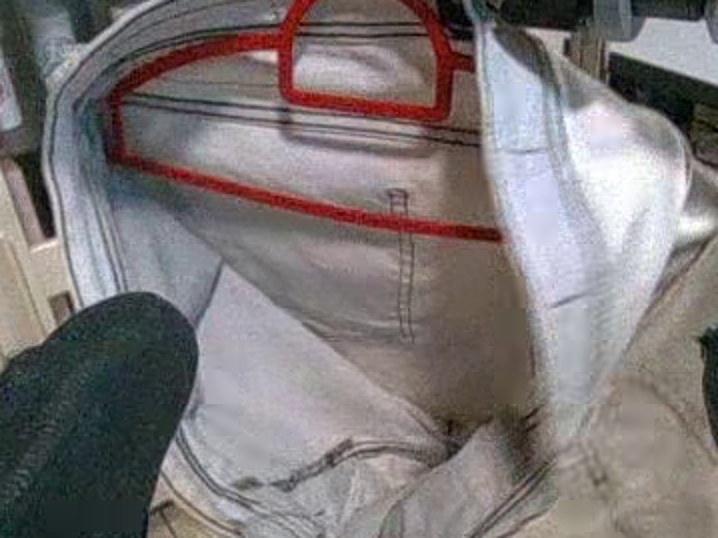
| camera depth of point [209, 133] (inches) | 15.1 |
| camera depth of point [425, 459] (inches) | 19.3 |
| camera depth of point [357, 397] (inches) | 19.4 |
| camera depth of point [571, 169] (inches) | 12.1 |
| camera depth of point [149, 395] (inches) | 3.4 |
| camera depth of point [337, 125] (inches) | 14.4 |
